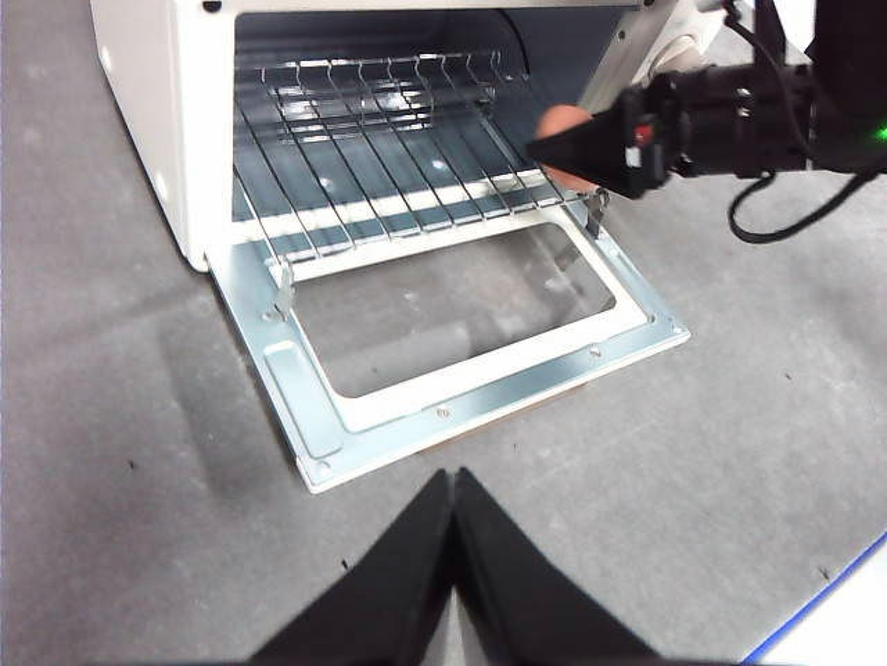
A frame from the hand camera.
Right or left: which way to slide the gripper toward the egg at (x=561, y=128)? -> Right
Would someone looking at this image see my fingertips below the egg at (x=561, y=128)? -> Yes
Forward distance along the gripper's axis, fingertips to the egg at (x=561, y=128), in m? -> About 0.322m
